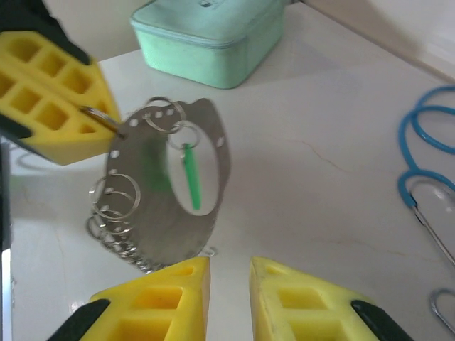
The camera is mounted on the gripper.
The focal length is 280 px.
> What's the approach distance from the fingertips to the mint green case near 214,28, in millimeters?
Around 442 millimeters forward.
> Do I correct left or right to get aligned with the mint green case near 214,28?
The answer is left.
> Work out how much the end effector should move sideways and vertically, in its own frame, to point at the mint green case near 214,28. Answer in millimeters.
Shift 25 millimeters left and 76 millimeters up.
